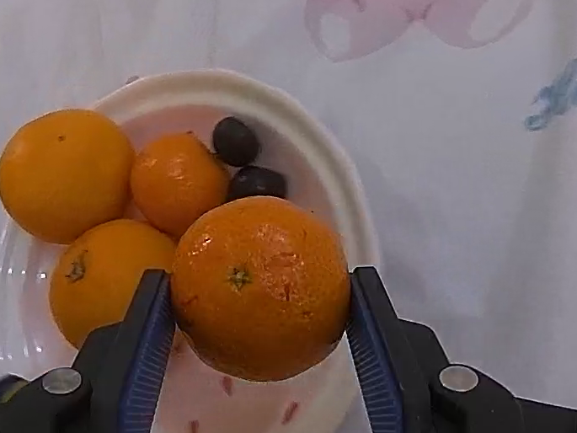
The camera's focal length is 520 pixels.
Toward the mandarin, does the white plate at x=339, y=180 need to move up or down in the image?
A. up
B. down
B.
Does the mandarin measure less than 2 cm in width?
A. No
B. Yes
A.
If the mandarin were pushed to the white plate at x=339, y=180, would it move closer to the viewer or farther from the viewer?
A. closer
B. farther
B.
